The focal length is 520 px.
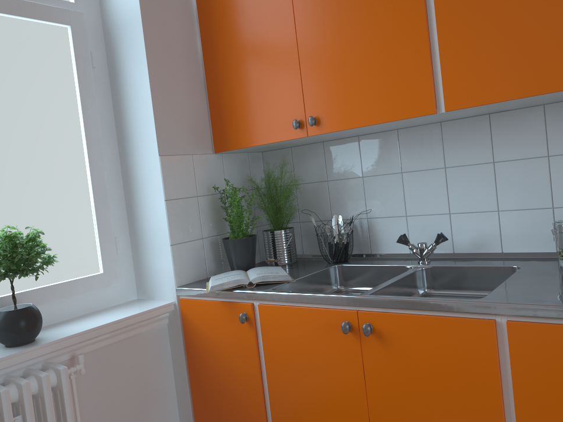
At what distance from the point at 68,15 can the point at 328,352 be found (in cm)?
167

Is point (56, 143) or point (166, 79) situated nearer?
point (56, 143)

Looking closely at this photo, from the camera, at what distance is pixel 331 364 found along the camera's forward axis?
1721 millimetres

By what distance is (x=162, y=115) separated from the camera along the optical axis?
2154 millimetres

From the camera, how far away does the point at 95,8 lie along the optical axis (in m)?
2.23

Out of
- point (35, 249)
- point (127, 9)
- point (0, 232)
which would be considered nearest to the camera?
point (35, 249)

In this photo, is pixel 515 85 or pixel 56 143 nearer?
pixel 515 85

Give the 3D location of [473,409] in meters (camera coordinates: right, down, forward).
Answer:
(0.53, 0.55, 1.45)

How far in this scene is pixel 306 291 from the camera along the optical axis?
208 cm

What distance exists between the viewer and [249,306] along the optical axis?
6.28 feet

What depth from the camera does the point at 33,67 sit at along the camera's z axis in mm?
1984

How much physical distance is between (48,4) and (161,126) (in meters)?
0.65

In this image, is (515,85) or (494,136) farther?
(494,136)

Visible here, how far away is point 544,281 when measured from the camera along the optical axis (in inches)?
60.8

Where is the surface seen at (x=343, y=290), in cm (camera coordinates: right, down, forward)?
(27, 34, 223)

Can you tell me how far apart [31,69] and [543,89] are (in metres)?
1.79

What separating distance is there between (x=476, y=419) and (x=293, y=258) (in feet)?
3.76

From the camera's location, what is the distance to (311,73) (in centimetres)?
200

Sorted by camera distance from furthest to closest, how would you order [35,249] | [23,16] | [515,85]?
1. [23,16]
2. [35,249]
3. [515,85]

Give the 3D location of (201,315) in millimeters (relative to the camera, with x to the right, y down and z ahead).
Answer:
(-321, 418, 2077)

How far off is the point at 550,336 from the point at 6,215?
1.79 m

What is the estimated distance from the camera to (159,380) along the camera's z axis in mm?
2165

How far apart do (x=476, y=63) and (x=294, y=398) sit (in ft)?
4.18
